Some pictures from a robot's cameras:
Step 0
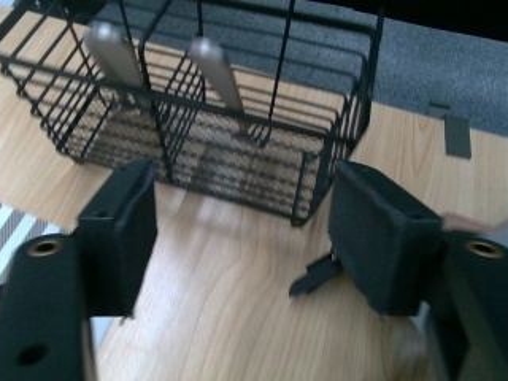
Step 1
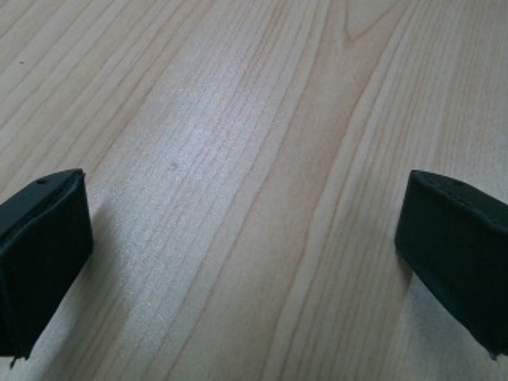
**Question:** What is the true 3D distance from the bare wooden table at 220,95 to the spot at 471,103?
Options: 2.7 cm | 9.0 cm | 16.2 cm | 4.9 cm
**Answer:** 9.0 cm

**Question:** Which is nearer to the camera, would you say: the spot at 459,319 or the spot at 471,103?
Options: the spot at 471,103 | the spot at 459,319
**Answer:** the spot at 459,319

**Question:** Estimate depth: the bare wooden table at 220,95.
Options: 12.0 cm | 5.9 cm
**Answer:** 12.0 cm

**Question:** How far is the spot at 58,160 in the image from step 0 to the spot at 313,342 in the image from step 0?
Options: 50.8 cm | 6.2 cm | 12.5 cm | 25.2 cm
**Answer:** 25.2 cm

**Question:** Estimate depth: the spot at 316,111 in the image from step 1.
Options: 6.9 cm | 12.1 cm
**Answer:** 12.1 cm

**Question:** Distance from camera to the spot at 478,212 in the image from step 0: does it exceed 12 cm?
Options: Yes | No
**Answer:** Yes

